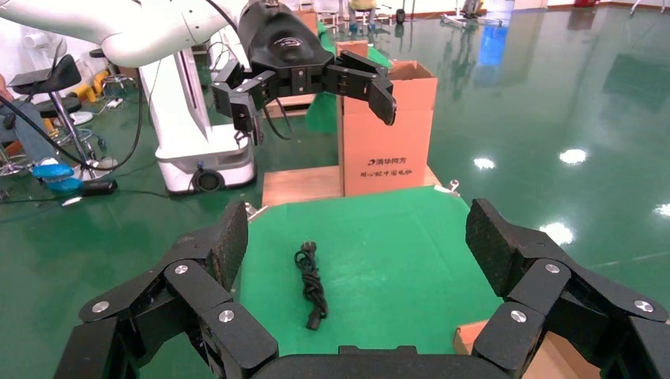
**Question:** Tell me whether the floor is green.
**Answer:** Yes, the floor is green.

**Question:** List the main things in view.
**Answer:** In view are black robot grippers, a white robot arm, a bundled black cable, a green work surface, cardboard boxes and a shiny green floor.

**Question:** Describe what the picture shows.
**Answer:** A wrist-mounted gripper looks over a green-covered surface with a coiled black cable on it, while another robot arm with a black gripper reaches in from the upper left of a room with a glossy green floor.

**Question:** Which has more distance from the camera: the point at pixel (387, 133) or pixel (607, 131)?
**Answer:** pixel (607, 131)

